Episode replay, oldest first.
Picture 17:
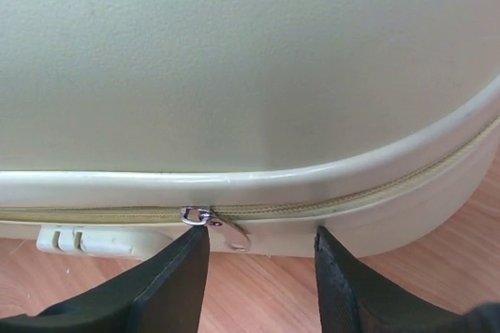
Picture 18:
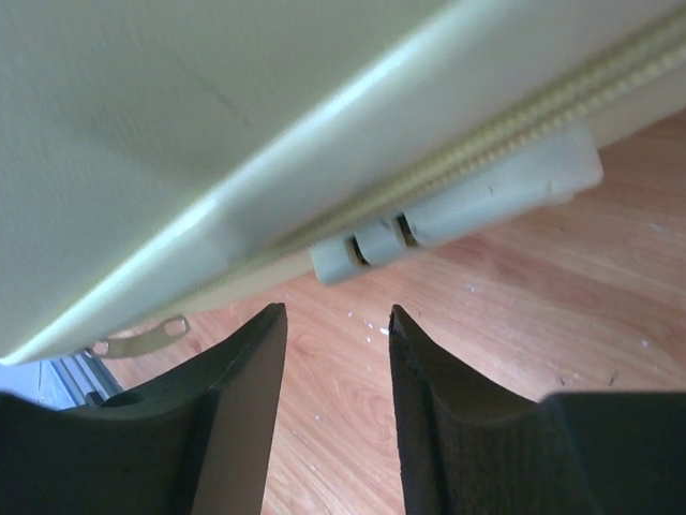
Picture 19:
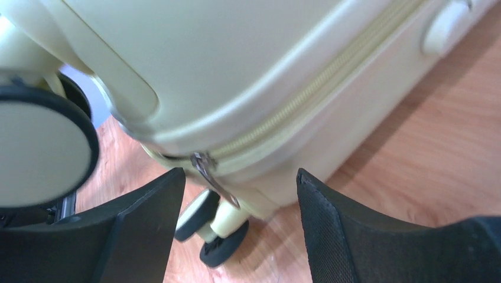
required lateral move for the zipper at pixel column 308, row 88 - Right.
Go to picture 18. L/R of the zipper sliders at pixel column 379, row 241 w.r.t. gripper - Right.
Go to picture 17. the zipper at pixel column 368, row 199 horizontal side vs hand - Right.
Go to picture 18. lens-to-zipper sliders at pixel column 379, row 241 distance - 4.5 inches.
